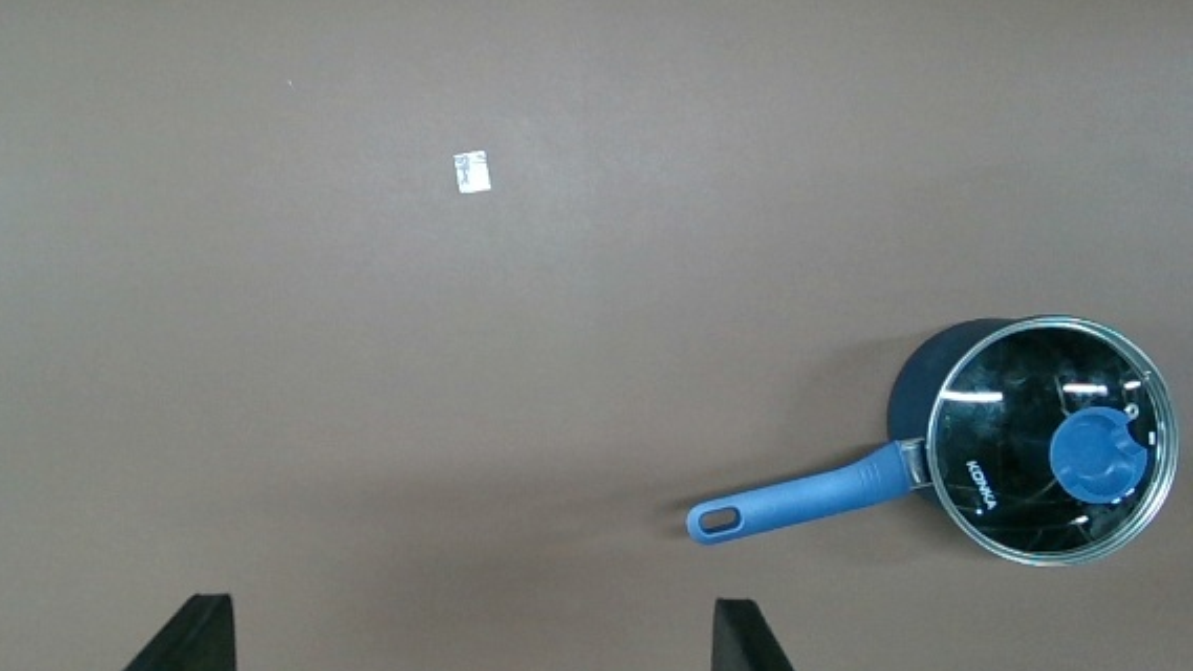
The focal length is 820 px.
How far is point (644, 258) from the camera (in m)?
0.632
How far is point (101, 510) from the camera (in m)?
0.650
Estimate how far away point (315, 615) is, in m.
0.647
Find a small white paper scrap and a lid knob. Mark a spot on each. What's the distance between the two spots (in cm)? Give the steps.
Small white paper scrap: at (472, 170), depth ≈ 63.4 cm
Lid knob: at (1097, 460), depth ≈ 50.6 cm
Offset in the image plane ≈ 45.0 cm
Depth offset = 63.4 - 50.6 = 12.8 cm
Distance = √(offset in the image plane² + depth offset²) = √(45.0² + 12.8²) = 46.8 cm
